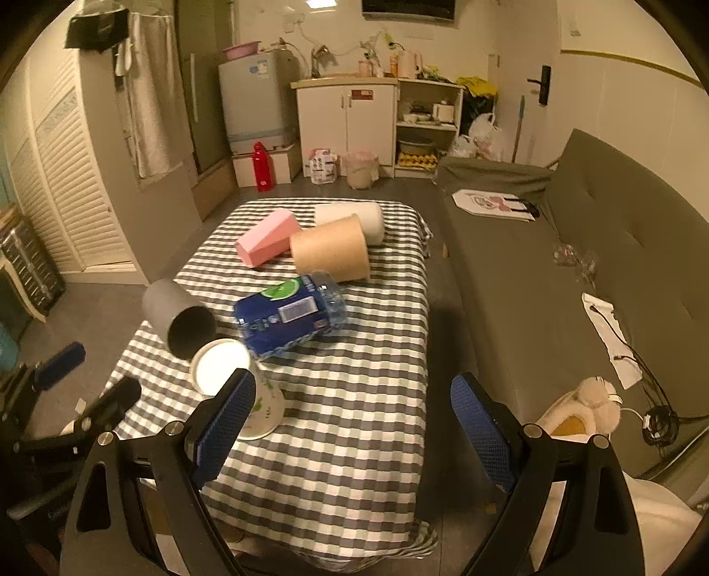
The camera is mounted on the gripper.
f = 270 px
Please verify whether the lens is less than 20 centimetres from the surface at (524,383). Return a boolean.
False
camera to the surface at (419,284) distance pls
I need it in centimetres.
Around 36.5 centimetres.
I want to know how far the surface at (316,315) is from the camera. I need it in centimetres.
I'd say 26.6 centimetres.
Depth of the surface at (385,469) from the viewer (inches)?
Maybe 7.8 inches.
